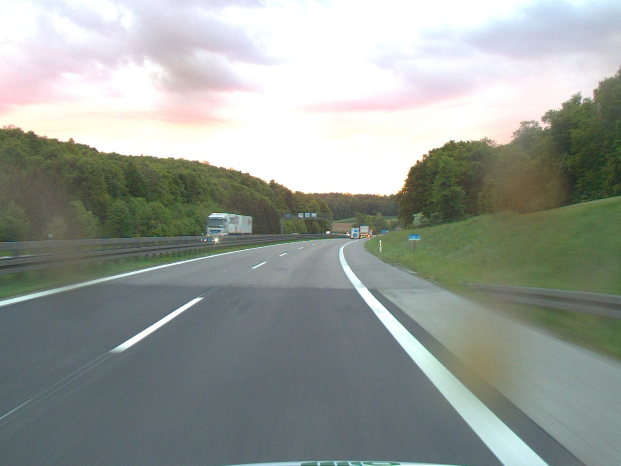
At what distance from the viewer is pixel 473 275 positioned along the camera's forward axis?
61.5 feet

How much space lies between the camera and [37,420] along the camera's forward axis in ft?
17.2

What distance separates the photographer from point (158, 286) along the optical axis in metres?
17.9

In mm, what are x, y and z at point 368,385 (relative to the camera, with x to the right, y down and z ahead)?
(596, 1487, 6423)

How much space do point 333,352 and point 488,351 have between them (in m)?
2.06

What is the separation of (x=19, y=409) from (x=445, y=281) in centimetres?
1522

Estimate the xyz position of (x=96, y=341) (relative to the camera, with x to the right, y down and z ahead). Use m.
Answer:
(-3.04, 1.47, 8.93)

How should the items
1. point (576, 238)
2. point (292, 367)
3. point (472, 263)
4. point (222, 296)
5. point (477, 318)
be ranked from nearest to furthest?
point (292, 367) < point (477, 318) < point (222, 296) < point (576, 238) < point (472, 263)

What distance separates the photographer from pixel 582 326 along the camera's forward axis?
958 cm

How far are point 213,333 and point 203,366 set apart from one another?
2.33 metres

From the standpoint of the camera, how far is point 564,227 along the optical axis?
66.8 ft

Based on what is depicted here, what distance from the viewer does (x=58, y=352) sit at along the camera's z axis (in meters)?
8.23

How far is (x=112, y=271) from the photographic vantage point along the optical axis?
2221 centimetres

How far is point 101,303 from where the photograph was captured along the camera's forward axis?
1357 cm

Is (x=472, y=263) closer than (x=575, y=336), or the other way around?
(x=575, y=336)

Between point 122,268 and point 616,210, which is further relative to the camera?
point 122,268

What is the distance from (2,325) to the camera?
34.2 feet

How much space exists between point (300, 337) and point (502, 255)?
1532 cm

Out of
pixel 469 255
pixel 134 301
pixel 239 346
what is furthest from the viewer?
pixel 469 255

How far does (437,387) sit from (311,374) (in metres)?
1.43

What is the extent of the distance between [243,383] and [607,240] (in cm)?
1229

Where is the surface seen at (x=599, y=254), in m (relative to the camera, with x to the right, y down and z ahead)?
(7.12, 0.50, 15.38)
